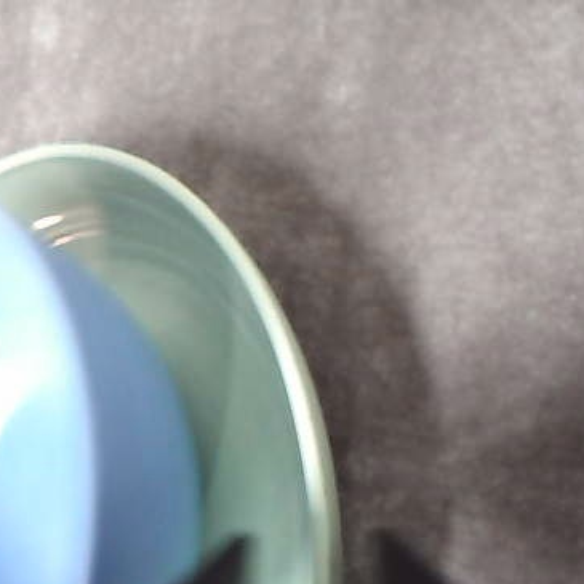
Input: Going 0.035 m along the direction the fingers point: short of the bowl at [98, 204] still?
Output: Yes.
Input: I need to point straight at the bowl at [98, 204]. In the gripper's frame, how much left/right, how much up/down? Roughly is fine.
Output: Move the gripper 0.05 m left and 0.05 m up.
